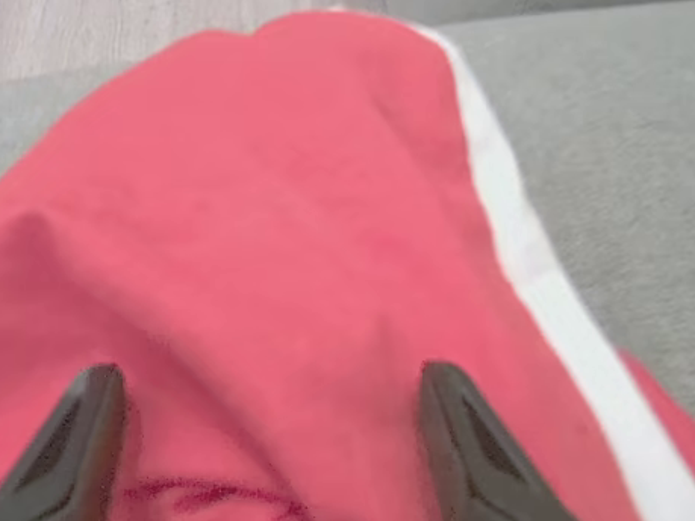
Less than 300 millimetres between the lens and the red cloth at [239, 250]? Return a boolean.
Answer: true
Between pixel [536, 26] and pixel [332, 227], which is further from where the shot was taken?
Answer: pixel [536, 26]
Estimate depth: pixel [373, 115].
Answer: approx. 153 millimetres
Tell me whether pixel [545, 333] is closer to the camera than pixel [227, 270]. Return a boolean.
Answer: false
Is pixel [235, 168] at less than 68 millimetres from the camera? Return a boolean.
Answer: false
